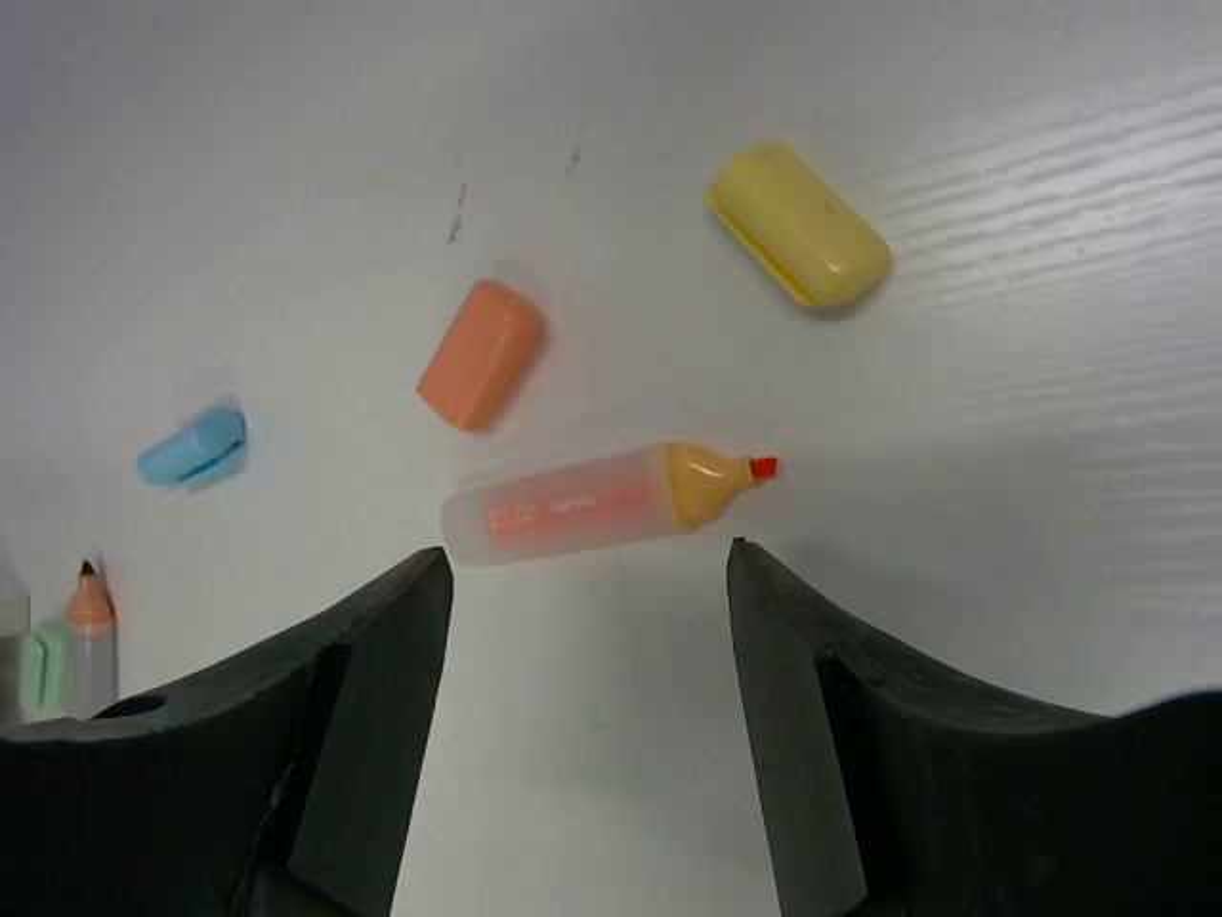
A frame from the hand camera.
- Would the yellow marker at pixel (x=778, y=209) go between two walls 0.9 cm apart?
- no
